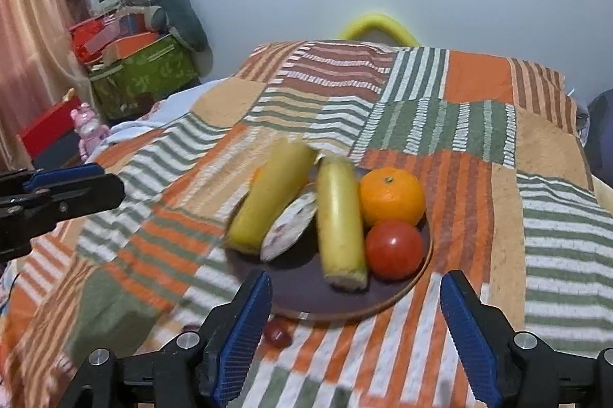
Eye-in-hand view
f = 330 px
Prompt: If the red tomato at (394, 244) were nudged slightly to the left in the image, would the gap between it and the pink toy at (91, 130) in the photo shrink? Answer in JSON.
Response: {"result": "yes"}

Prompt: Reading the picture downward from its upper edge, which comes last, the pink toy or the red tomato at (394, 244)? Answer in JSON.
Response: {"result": "the red tomato"}

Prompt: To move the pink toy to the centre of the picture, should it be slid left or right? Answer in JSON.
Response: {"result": "right"}

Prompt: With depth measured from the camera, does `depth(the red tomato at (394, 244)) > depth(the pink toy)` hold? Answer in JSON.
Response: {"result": "no"}

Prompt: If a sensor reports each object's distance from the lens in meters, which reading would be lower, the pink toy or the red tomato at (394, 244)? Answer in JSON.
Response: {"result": "the red tomato"}

